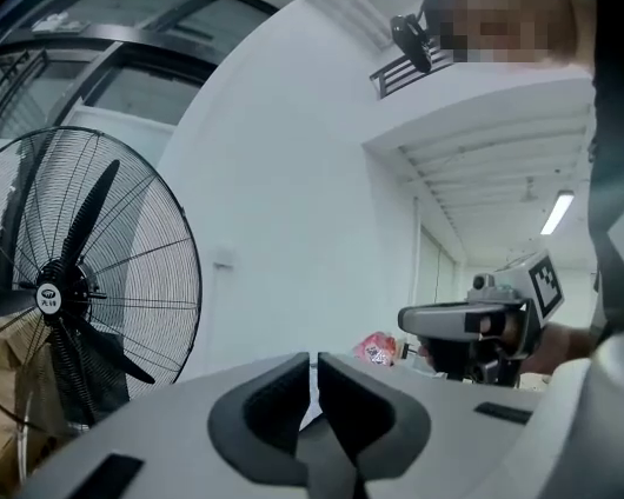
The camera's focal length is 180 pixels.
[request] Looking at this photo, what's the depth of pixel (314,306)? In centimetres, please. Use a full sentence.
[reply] Relative to the camera, pixel (314,306) sits at a depth of 98.5 centimetres.
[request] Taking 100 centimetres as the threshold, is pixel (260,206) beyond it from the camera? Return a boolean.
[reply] false
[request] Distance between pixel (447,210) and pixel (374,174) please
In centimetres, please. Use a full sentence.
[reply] As the crow flies, pixel (447,210) to pixel (374,174) is 193.1 centimetres.
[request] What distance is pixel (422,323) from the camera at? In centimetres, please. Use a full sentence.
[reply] Pixel (422,323) lies at roughly 14.6 centimetres from the camera.
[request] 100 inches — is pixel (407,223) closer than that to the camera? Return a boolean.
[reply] true
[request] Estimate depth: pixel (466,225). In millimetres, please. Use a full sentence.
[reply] The distance from the camera to pixel (466,225) is 2711 millimetres.
